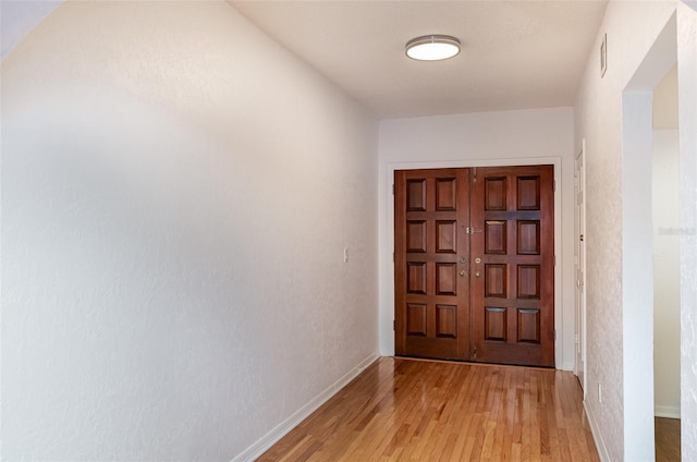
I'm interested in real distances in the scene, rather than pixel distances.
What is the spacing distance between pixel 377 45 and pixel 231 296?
1.84 meters

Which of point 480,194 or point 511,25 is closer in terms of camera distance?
point 511,25

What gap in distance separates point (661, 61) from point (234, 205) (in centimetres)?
207

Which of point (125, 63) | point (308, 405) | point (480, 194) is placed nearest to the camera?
point (125, 63)

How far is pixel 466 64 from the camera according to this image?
12.0 ft

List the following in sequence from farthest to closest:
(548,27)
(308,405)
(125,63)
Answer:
(308,405) > (548,27) > (125,63)

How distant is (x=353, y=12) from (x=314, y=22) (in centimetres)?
27

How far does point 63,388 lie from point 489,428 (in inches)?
105

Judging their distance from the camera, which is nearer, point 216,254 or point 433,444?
point 216,254

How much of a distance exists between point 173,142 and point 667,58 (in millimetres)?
2046

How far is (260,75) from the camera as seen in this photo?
306cm

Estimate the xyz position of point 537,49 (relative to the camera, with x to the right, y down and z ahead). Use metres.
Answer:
(1.26, -1.21, 3.37)

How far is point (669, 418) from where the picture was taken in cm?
371

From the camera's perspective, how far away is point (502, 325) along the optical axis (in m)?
5.11

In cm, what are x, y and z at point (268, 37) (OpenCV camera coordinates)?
(-50, -120, 314)

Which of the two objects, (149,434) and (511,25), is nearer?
(149,434)

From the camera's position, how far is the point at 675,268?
144 inches

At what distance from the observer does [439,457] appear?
2977 millimetres

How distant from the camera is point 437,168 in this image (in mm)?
5293

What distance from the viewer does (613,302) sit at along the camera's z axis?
2.52m

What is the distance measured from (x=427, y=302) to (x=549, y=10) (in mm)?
3249

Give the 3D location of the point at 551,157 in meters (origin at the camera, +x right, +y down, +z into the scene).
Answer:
(1.99, -0.72, 4.95)

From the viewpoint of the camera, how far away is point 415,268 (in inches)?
213
